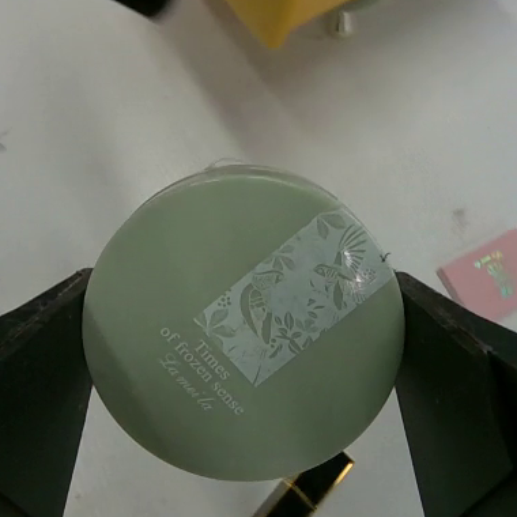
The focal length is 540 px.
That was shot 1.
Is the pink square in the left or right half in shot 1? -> right
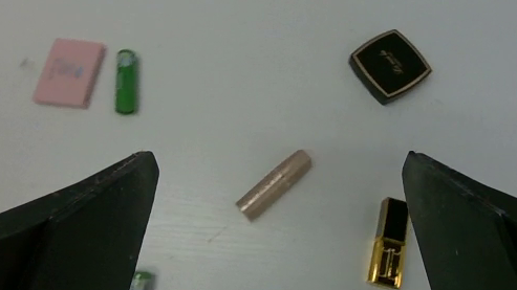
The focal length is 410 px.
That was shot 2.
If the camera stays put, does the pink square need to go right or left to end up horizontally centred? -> right
